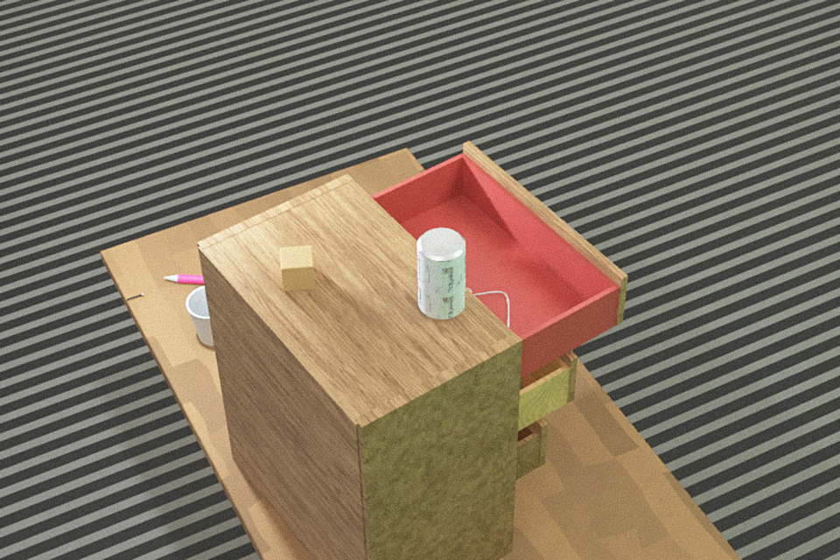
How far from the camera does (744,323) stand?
372.5 cm

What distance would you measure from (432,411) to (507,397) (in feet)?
0.468

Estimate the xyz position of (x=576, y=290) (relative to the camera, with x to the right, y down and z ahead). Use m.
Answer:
(0.240, 0.015, 2.275)

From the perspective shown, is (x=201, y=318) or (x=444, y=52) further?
(x=444, y=52)

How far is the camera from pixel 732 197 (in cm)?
406.9

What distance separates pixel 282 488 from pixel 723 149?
2258mm

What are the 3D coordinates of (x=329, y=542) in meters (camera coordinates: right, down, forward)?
(-0.139, 0.402, 2.274)

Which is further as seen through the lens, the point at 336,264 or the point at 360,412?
the point at 336,264

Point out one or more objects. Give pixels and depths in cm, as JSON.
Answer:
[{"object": "can", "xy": [441, 273], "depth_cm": 201.5}]

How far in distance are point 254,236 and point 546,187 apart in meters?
1.997

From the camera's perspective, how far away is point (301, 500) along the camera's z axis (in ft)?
7.568

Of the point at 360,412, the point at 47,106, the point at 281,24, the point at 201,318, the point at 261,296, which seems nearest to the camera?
the point at 360,412

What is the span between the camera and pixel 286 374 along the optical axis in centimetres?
210.4

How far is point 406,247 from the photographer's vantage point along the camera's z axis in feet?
7.194

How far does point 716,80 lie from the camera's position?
14.609 feet

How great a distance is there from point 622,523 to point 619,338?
129.5 cm

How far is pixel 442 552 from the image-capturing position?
226.5cm

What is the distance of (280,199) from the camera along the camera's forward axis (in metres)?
3.029
